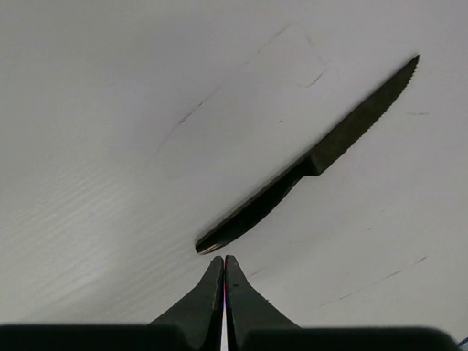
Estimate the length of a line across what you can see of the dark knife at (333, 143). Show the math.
Actual span: about 20.1 cm
Endpoints: (205, 253), (411, 78)
Apparent span = sqrt((411 - 205)^2 + (253 - 78)^2) = 270 px
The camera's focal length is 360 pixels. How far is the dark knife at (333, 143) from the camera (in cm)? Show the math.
Distance = focal length * actual span / apparent span = 360 * 20.1 / 270 = 26.8 cm
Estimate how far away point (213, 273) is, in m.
0.127
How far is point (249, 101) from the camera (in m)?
0.249
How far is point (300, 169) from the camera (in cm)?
26.0
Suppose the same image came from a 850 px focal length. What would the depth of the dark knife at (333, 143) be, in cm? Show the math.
Distance = focal length * actual span / apparent span = 850 * 20.1 / 270 = 63.3 cm
